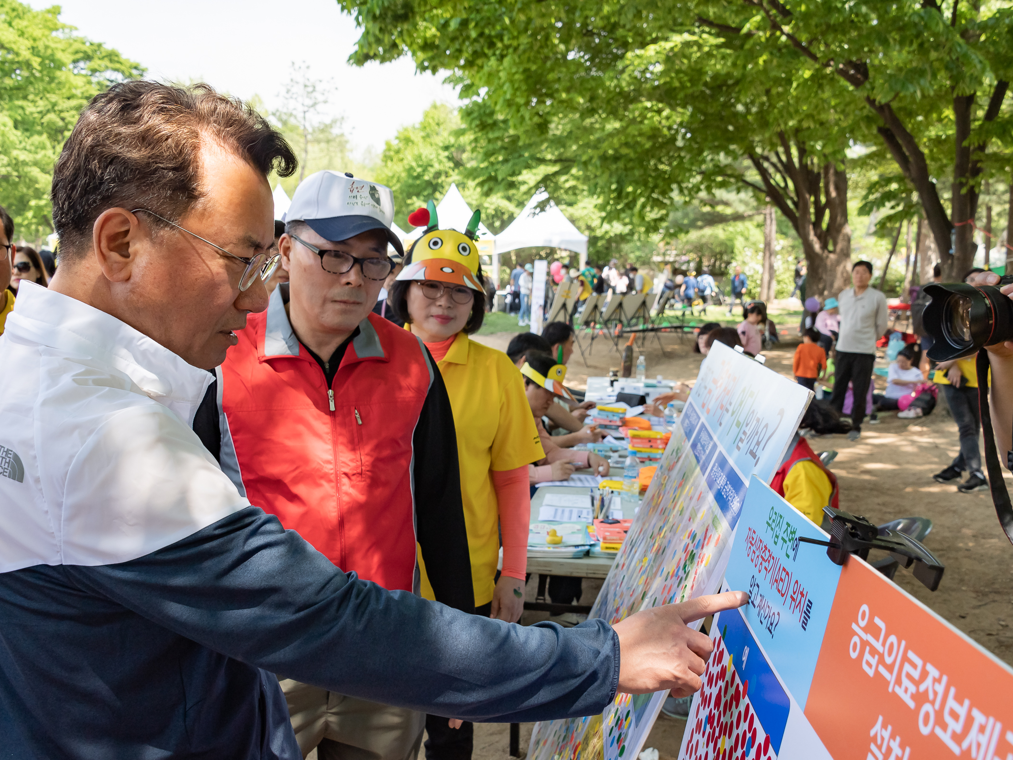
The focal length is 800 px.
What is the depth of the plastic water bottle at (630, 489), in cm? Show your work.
Opposite edges: (633, 455), (630, 518)
Actual size ≈ 33.3 cm
Size in pixels = √((633 - 630)² + (518 - 455)²) = 63 px
Distance from the camera = focal length · actual size / size in pixels = 800 · 33.3 / 63 = 422.9 cm
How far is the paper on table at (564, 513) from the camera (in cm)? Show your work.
Opposite edges: (539, 513), (591, 515)
Actual size ≈ 26.1 cm
Size in pixels = √((591 - 539)² + (515 - 513)²) = 52 px
Distance from the camera = focal length · actual size / size in pixels = 800 · 26.1 / 52 = 401.5 cm
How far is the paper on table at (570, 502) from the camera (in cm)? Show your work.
Opposite edges: (543, 499), (591, 502)
Actual size ≈ 25.1 cm
Size in pixels = √((591 - 543)² + (502 - 499)²) = 48 px
Distance from the camera = focal length · actual size / size in pixels = 800 · 25.1 / 48 = 418.3 cm
